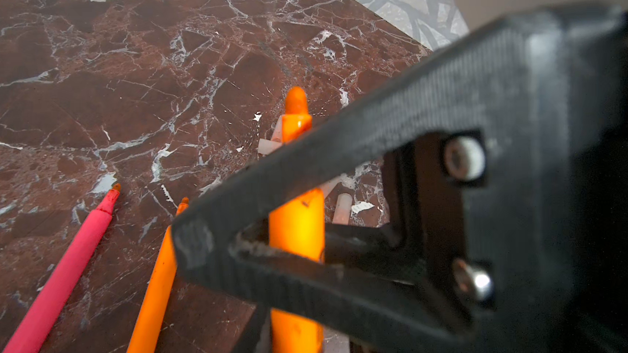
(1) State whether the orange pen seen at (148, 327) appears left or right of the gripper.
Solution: left
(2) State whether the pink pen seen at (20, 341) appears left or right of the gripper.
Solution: left
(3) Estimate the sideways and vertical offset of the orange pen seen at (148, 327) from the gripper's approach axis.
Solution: 0.110 metres left; 0.081 metres down
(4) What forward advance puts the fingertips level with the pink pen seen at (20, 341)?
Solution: about 0.026 metres
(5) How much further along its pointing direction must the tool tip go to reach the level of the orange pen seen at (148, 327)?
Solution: about 0.039 metres
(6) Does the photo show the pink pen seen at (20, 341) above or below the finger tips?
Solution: below
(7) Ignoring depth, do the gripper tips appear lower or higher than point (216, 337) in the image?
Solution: higher
